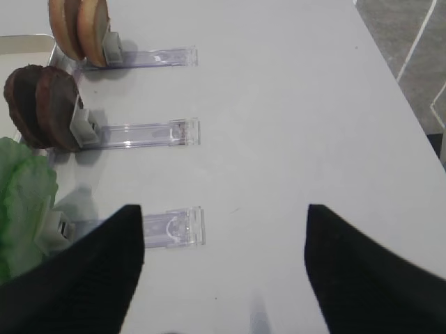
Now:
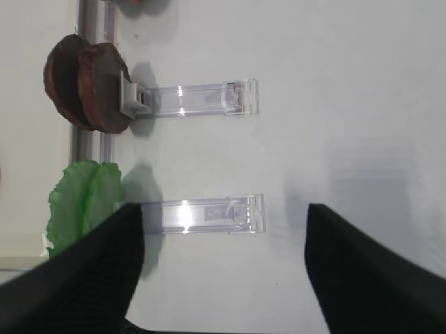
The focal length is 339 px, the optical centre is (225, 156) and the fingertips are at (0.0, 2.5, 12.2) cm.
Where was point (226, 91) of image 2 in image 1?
[171, 128]
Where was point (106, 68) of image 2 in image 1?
[63, 91]
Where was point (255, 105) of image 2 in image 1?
[197, 138]
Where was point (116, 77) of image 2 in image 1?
[71, 104]
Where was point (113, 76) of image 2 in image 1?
[68, 101]
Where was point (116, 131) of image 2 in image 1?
[64, 146]
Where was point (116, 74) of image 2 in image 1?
[71, 101]
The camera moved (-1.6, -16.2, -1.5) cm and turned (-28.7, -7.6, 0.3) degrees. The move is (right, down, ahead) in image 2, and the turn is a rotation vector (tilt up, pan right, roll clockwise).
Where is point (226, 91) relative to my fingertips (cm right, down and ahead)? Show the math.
Same point in image 1: (171, 128)
Lens distortion: small
Without the rotation = (171, 128) rotated by (28.7, 7.6, -0.3) degrees = (211, -66)
Parallax in y = -66 - 91 = -157 px
Pixels from centre = -66 - 156 = -222 px
Depth = (focal length * move down - pixels from centre * move ahead) / parallax = (339 * (-16.2) - (-222) * (-1.5)) / (-157) = (-5491.8 - 333) / (-157) = -5824.8 / (-157) = 37.1 cm
Right of the camera = (x - centre x) * depth / focal length = (226 - 225) * 37.1 / 339 = 0.1 cm
Down from the camera = (y - centre y) * depth / focal length = (91 - 156) * 37.1 / 339 = -7.1 cm
Offset = (right, down, depth) - fingertips = (0.1, -7.1, 37.1) - (0.0, 2.5, 12.2) = (0.1, -9.6, 24.9) cm
Between the fingers? no
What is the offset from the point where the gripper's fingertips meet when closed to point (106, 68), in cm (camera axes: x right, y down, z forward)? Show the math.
Same point in image 1: (63, 91)
Lens distortion: small
Without the rotation = (63, 91) rotated by (28.7, 7.6, -0.3) degrees = (81, -111)
Parallax in y = -111 - 68 = -179 px
Pixels from centre = -111 - 156 = -267 px
Depth = (focal length * move down - pixels from centre * move ahead) / parallax = (339 * (-16.2) - (-267) * (-1.5)) / (-179) = (-5491.8 - 400.5) / (-179) = -5892.3 / (-179) = 32.9 cm
Right of the camera: about -11.4 cm
Down from the camera: about -8.5 cm
Offset = (right, down, depth) - fingertips = (-11.4, -8.5, 32.9) - (0.0, 2.5, 12.2) = (-11.4, -11.0, 20.7) cm
Between the fingers? no
